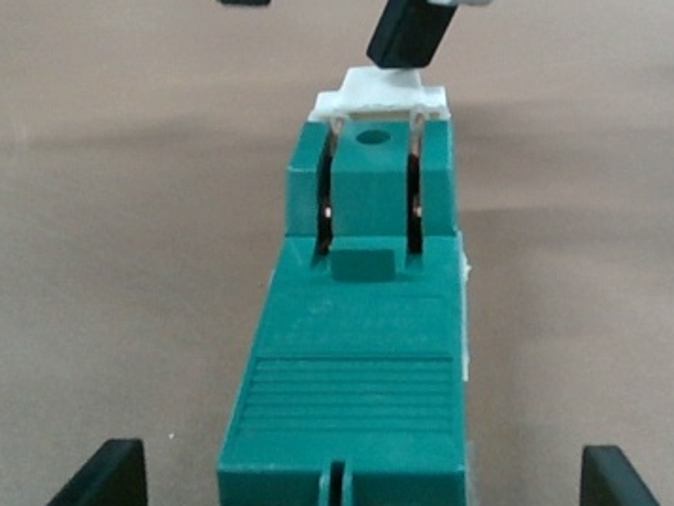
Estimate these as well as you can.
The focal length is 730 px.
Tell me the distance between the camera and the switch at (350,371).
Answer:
0.142 meters
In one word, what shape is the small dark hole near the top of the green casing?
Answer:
Round
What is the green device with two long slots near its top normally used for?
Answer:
Switching electrical power on and off
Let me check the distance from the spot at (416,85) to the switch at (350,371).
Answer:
0.099 meters
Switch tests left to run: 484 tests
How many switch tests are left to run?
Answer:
484 tests
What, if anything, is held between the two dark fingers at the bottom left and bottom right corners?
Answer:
Those two fingers are open and aren't holding anything.
